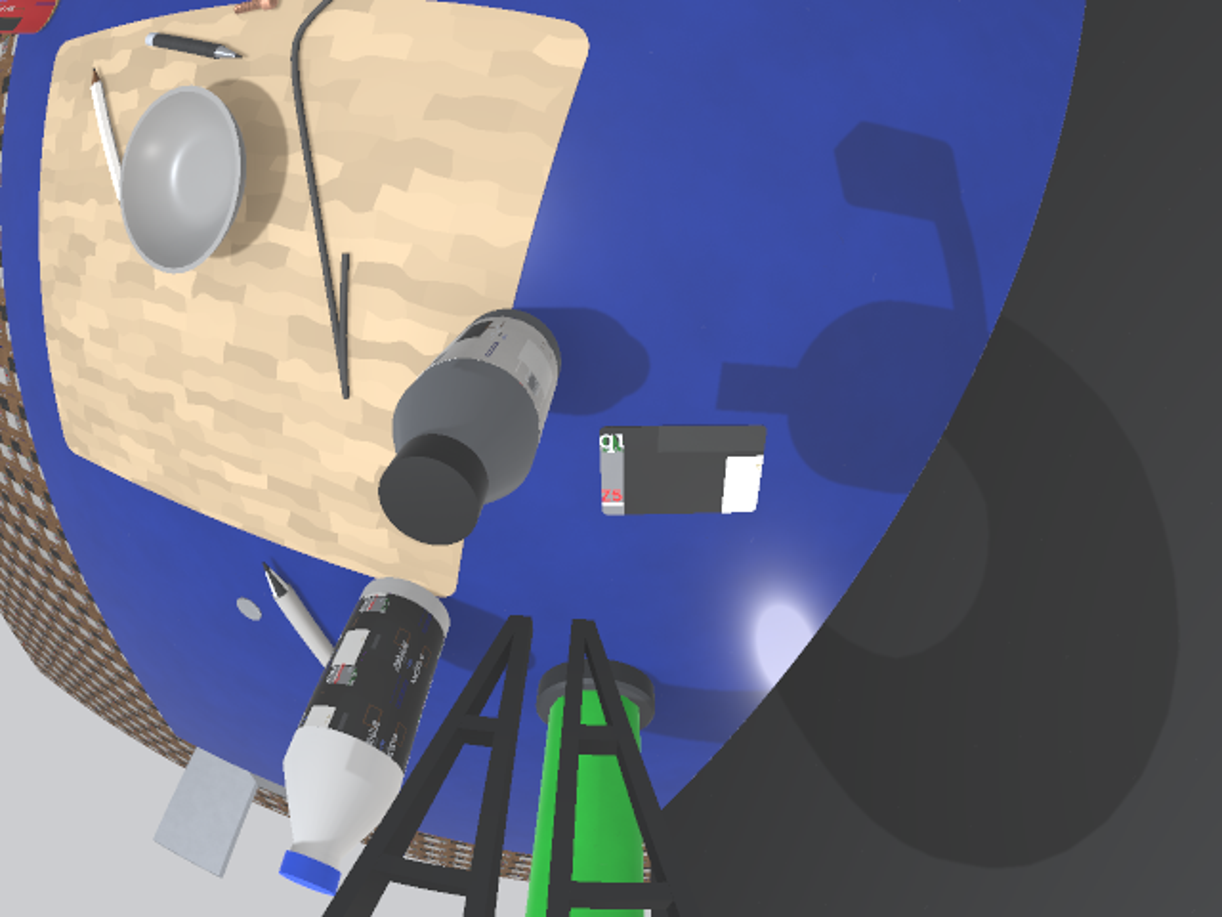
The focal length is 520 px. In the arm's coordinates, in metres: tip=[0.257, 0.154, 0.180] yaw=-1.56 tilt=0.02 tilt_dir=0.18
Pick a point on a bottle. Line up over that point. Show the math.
Bottle: pixel (470, 426)
Where the gripper would land: (590, 366)
Error right in the picture ≈ -0.031 m
Error up in the picture ≈ 0.016 m (measured in the arm's xy plane; from this camera angle, the point appears below the landing spot)
Picture right, in the arm's axes = (cos(yaw), sin(yaw)) = (cos(-1.56), sin(-1.56)) = (0.011, -1.000)
Picture up, in the arm's axes = (-sin(yaw), cos(yaw)) = (1.000, 0.011)
Move = error right · picture right + error up · picture up = -0.031 · (0.011, -1.000) + 0.016 · (1.000, 0.011) = (0.016, 0.031) m
Target = tip + move = (0.257, 0.154) + (0.016, 0.031) = (0.273, 0.185) m
Distance to move = √(0.016² + 0.031²) = 0.035 m
Lined up to begin with (within 0.02 m)? 0.035 ≥ 0.02, so no
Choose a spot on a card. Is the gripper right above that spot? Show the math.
Card: pixel (680, 469)
Where the gripper would land: (590, 366)
Error right in the picture ≈ 0.048 m
Error up in the picture ≈ -0.055 m
Picture right, in the arm's axes = (cos(yaw), sin(yaw)) = (cos(-1.56), sin(-1.56)) = (0.011, -1.000)
Picture up, in the arm's axes = (-sin(yaw), cos(yaw)) = (1.000, 0.011)
Move = error right · picture right + error up · picture up = 0.048 · (0.011, -1.000) + (-0.055) · (1.000, 0.011) = (-0.054, -0.049) m
Target = tip + move = (0.257, 0.154) + (-0.054, -0.049) = (0.203, 0.105) m
Distance to move = √((-0.054)² + (-0.049)²) = 0.073 m
Lined up (within 0.02 m)? 0.073 ≥ 0.02, so no
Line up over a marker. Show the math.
Marker: pixel (298, 616)
Where the gripper would land: (590, 366)
Error right in the picture ≈ -0.216 m
Error up in the picture ≈ -0.188 m
Picture right, in the arm's axes = (cos(yaw), sin(yaw)) = (cos(-1.56), sin(-1.56)) = (0.011, -1.000)
Picture up, in the arm's axes = (-sin(yaw), cos(yaw)) = (1.000, 0.011)
Move = error right · picture right + error up · picture up = -0.216 · (0.011, -1.000) + (-0.188) · (1.000, 0.011) = (-0.190, 0.214) m
Target = tip + move = (0.257, 0.154) + (-0.190, 0.214) = (0.067, 0.368) m
Distance to move = √((-0.190)² + 0.214²) = 0.286 m
Lined up to begin with (within 0.02 m)? 0.286 ≥ 0.02, so no
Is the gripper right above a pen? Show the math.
Pen: pixel (197, 50)
Where the gripper would land: (590, 366)
Error right in the picture ≈ -0.209 m
Error up in the picture ≈ 0.185 m
Picture right, in the arm's axes = (cos(yaw), sin(yaw)) = (cos(-1.56), sin(-1.56)) = (0.011, -1.000)
Picture up, in the arm's axes = (-sin(yaw), cos(yaw)) = (1.000, 0.011)
Move = error right · picture right + error up · picture up = -0.209 · (0.011, -1.000) + 0.185 · (1.000, 0.011) = (0.183, 0.211) m
Target = tip + move = (0.257, 0.154) + (0.183, 0.211) = (0.440, 0.365) m
Distance to move = √(0.183² + 0.211²) = 0.279 m
Lined up (within 0.02 m)? 0.279 ≥ 0.02, so no
